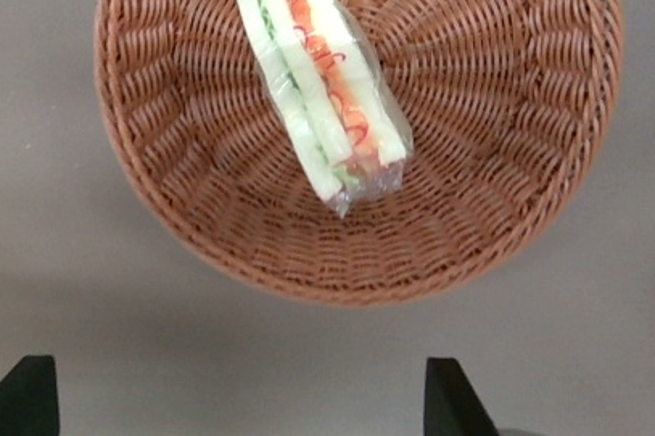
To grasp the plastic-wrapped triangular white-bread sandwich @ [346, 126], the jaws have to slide right.
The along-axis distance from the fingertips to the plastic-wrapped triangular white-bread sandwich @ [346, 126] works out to 0.14 m.
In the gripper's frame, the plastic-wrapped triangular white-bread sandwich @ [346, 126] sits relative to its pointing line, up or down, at 0.05 m up.
